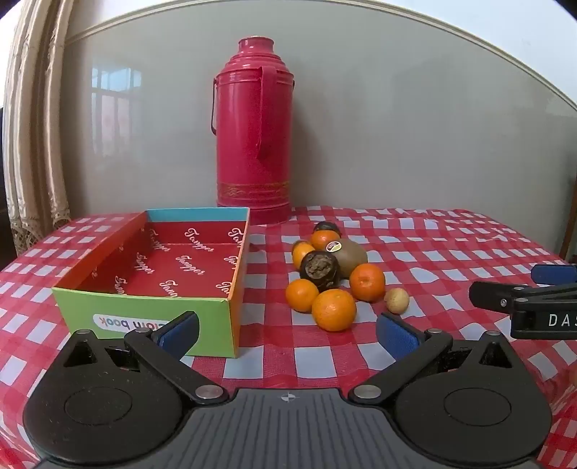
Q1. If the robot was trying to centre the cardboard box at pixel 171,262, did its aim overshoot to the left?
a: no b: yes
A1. a

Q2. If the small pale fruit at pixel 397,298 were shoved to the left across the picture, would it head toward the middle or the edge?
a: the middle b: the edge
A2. a

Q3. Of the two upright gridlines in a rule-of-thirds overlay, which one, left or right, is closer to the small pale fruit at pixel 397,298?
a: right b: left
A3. a

